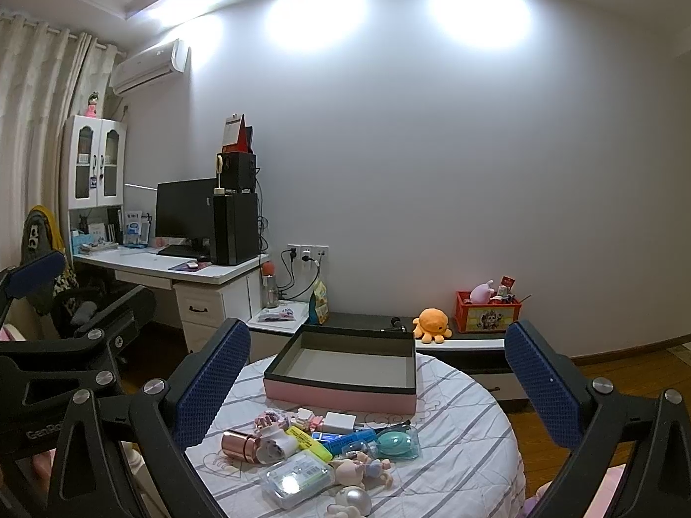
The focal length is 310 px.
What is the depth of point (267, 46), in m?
1.60
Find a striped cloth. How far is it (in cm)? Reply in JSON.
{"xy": [462, 489], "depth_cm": 28.6}
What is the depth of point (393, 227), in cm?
164.7
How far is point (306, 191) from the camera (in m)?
1.68
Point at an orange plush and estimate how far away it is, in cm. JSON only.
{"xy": [432, 323], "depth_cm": 138.0}
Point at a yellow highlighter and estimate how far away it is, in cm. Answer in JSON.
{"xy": [305, 442], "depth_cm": 36.4}
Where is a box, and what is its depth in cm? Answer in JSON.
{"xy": [492, 317], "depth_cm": 142.8}
